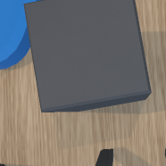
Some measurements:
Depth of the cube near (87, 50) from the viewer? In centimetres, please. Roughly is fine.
8 centimetres.
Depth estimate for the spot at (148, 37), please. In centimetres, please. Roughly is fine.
13 centimetres.
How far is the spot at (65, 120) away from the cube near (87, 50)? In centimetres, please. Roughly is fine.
7 centimetres.
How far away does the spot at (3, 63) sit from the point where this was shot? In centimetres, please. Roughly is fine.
15 centimetres.
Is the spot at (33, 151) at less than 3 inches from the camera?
No.
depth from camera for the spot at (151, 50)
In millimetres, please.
126 millimetres.
